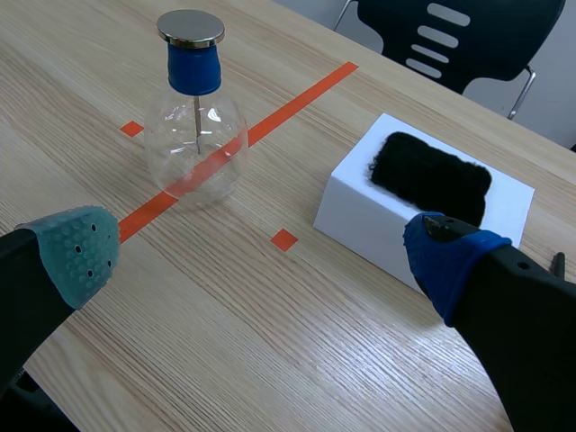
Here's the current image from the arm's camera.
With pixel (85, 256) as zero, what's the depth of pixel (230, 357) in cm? Pixel (230, 357) sits deeper in the scene than pixel (85, 256), by 17.2 cm.
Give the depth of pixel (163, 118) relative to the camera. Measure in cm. The camera is separated from pixel (163, 118) by 28.8 cm.
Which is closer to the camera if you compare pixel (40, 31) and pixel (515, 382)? Comparing how far pixel (40, 31) and pixel (515, 382) are from the camera, the nearer is pixel (515, 382).
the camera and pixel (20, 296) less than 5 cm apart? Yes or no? No
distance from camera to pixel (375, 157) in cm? Relative to the camera, pixel (375, 157) sits at a depth of 30.3 cm.
